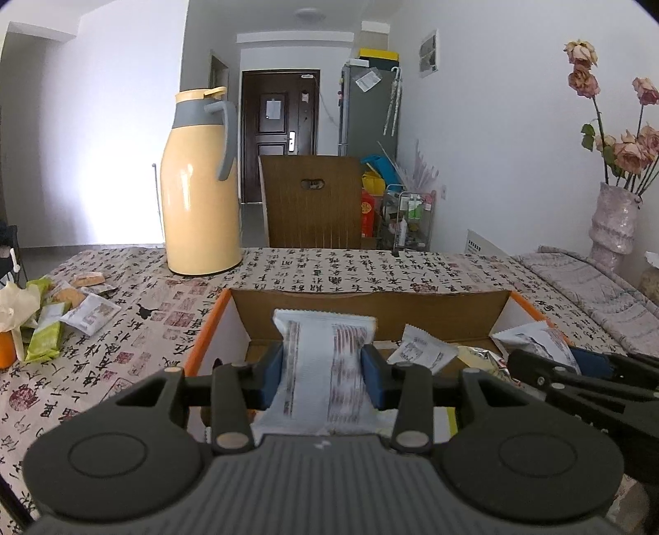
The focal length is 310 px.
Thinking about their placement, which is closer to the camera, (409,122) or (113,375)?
(113,375)

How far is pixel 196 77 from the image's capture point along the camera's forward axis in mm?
2368

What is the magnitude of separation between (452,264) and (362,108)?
8.636 feet

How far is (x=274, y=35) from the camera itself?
3385 mm

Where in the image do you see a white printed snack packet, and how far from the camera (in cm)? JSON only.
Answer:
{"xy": [325, 350], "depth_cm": 13.9}

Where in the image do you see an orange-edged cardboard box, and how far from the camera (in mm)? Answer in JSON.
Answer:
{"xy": [371, 307], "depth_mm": 317}

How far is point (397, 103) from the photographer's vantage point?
2630 millimetres

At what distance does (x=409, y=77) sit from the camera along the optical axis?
229.0cm

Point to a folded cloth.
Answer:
(597, 288)

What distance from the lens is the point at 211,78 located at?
2.86m

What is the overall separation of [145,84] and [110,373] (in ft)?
9.30

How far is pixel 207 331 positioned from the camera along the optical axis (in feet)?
0.76

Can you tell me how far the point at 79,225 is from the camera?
2.45m

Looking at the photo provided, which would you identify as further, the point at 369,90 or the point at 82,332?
the point at 369,90

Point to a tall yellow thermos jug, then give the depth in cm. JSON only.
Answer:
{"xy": [202, 185], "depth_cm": 44.0}

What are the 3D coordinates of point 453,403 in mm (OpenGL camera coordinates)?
(43, -43, -90)

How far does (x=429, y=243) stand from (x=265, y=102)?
359.9 centimetres

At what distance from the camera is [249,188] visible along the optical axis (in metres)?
3.85

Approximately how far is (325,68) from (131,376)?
4901mm

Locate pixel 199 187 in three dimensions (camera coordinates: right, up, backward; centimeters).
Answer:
(-19.5, 13.7, -43.9)

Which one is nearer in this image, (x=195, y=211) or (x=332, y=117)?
(x=195, y=211)

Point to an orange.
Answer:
(5,350)
